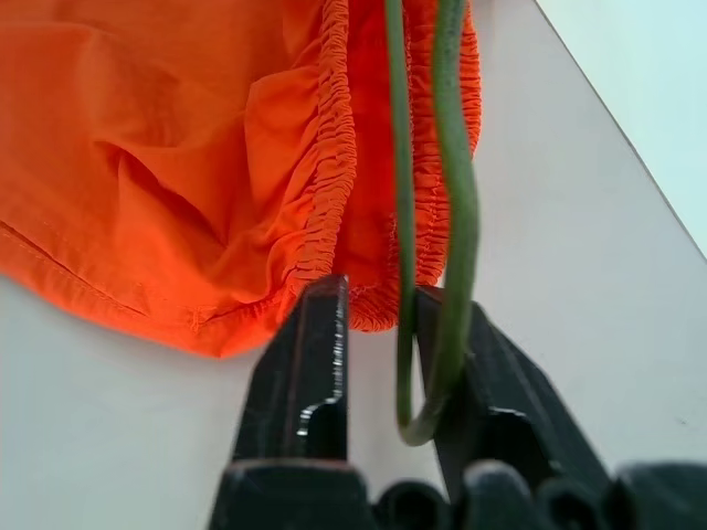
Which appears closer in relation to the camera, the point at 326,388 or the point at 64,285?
the point at 326,388

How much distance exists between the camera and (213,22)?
0.572 ft

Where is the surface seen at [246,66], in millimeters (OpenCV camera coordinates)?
(-39, -78, 171)

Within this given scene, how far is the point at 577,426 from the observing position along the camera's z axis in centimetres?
6.1

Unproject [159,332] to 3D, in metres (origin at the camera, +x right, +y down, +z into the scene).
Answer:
(-0.057, 0.021, 0.132)

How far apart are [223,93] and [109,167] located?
5.1 centimetres

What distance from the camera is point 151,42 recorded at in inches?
6.62

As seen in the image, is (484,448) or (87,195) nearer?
(484,448)

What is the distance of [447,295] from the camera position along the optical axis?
0.240 ft

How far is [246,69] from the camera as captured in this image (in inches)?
6.71

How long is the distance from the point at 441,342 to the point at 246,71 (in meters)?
0.144

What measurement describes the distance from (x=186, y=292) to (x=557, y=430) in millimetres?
106

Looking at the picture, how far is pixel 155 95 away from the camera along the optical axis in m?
0.158

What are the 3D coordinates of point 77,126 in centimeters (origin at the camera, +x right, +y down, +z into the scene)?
(-9.0, -4.7, 14.6)

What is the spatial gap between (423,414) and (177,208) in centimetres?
10.5

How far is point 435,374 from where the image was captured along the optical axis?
70 mm

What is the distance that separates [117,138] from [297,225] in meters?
0.073

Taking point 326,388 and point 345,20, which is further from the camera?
point 345,20

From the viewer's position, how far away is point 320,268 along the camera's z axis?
0.366ft

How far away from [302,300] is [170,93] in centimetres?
12.3

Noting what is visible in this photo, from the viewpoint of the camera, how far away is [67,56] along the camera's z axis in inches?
5.90
